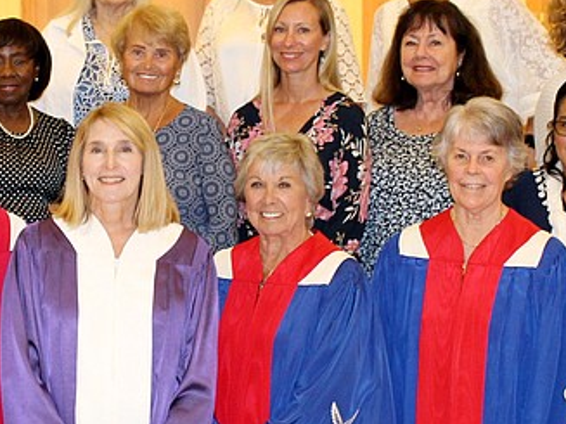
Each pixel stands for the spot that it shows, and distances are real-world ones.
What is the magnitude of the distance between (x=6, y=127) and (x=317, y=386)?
133 centimetres

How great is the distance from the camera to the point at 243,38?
5.06 meters

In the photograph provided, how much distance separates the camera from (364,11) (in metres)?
11.1

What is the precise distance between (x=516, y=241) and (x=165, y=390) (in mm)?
929

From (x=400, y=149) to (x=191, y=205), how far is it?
591 mm

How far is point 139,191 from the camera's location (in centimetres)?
357

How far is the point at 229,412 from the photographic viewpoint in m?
3.70

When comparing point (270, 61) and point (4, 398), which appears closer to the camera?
point (4, 398)

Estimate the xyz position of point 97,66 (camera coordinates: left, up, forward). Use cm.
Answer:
(58, 46, 481)

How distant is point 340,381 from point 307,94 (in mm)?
1017

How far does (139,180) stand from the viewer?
3.56m

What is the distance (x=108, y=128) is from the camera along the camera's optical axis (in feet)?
11.5

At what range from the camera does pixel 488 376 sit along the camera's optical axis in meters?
3.72

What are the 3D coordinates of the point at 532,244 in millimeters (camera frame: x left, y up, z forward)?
(-597, -80, 3747)

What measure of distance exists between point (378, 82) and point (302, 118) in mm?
286

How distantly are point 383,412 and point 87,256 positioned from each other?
798 millimetres

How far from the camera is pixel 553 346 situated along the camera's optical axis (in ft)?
12.1

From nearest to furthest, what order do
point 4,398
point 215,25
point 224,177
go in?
1. point 4,398
2. point 224,177
3. point 215,25

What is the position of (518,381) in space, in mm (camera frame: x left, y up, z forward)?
(-563, -407, 3721)

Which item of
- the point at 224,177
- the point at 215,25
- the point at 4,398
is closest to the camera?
the point at 4,398

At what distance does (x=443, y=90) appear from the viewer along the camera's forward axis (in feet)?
14.0

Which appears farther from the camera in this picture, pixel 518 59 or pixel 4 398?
pixel 518 59

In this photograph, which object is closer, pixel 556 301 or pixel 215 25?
pixel 556 301
